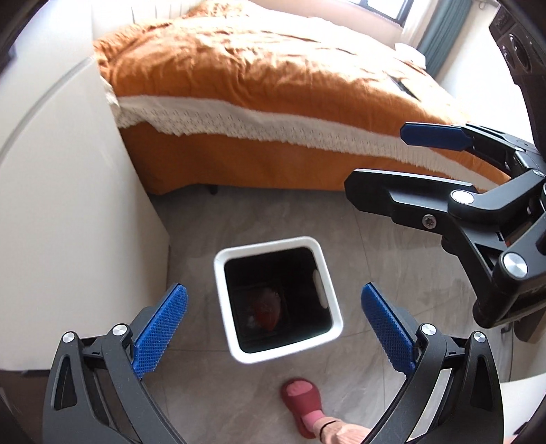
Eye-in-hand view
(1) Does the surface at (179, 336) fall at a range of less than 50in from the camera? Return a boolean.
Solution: True
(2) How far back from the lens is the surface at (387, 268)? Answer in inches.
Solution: About 29.8in.
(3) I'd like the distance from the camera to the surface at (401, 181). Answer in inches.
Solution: About 2.8in.
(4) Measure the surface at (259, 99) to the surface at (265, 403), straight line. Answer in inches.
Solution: About 31.5in.
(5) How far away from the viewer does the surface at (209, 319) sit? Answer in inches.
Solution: About 22.4in.
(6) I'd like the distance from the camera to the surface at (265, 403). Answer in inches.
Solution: About 18.4in.
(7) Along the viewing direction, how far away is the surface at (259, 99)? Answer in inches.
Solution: About 15.2in.
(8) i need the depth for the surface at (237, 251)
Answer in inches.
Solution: About 15.0in.
